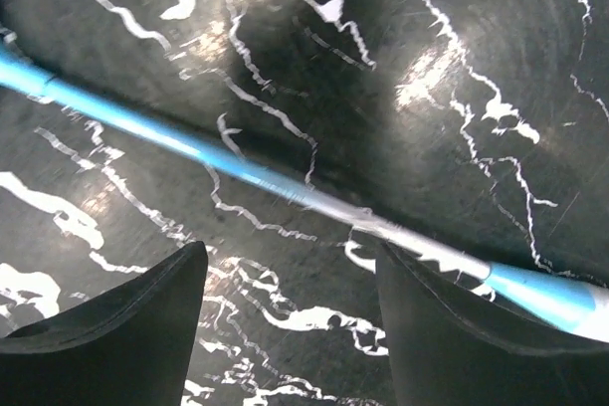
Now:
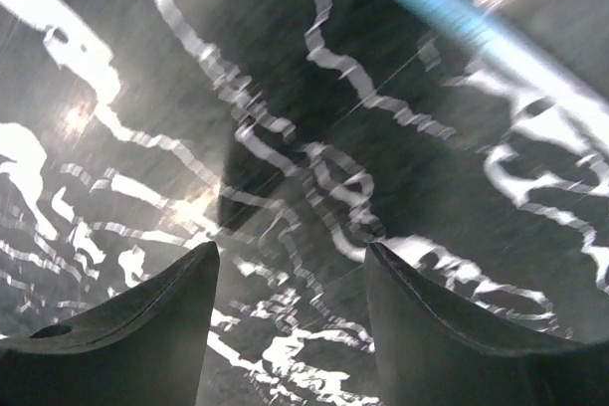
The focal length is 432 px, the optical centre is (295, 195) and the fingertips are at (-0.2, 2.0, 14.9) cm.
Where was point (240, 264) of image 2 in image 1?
[204, 344]
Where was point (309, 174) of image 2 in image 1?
[236, 276]
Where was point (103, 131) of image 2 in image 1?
[97, 268]
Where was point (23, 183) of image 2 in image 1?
[45, 309]
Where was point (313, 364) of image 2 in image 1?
out of view
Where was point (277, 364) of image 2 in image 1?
out of view
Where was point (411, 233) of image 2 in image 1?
[314, 305]
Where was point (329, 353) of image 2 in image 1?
[289, 405]
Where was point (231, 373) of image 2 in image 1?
out of view
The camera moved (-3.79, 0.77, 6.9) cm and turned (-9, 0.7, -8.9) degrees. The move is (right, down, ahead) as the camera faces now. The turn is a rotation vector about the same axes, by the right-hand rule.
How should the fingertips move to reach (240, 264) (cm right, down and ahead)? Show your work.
Match in image 1: (204, 344)
Lens distortion: small
With the camera's turn undone = (204, 344) rotated by (9, -0.7, 8.9) degrees = (186, 257)
Parallax in x = 186 − 240 = -54 px
Pixels from centre = 186 − 295 = -109 px
Depth = (focal length × move right − pixels from centre × move ahead) / parallax = (432 × (-3.79) − (-109) × 6.9) / (-54) = (-1637.28 − (-752.1)) / (-54) = -885.18 / (-54) = 16.4 cm
Right of the camera = (x − centre x) × depth / focal length = (240 − 295) × 16.4 / 432 = -2.1 cm
Down from the camera = (y − centre y) × depth / focal length = (264 − 195) × 16.4 / 432 = 2.6 cm
Offset = (right, down, depth) − fingertips = (-2.1, 2.6, 16.4) − (-0.2, 2.0, 14.9) = (-1.9, 0.6, 1.5) cm
Would the fingertips close on that exact spot? maybe
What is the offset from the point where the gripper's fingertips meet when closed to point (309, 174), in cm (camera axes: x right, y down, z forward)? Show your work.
Match in image 1: (236, 276)
Lens distortion: small
With the camera's turn undone = (236, 276) rotated by (9, -0.7, 8.9) degrees = (225, 197)
Parallax in x = 225 − 309 = -84 px
Pixels from centre = 225 − 295 = -70 px
Depth = (focal length × move right − pixels from centre × move ahead) / parallax = (432 × (-3.79) − (-70) × 6.9) / (-84) = (-1637.28 − (-483)) / (-84) = -1154.28 / (-84) = 13.7 cm
Right of the camera = (x − centre x) × depth / focal length = (309 − 295) × 13.7 / 432 = 0.4 cm
Down from the camera = (y − centre y) × depth / focal length = (174 − 195) × 13.7 / 432 = -0.7 cm
Offset = (right, down, depth) − fingertips = (0.4, -0.7, 13.7) − (-0.2, 2.0, 14.9) = (0.6, -2.7, -1.2) cm
Would the fingertips close on that exact spot? no
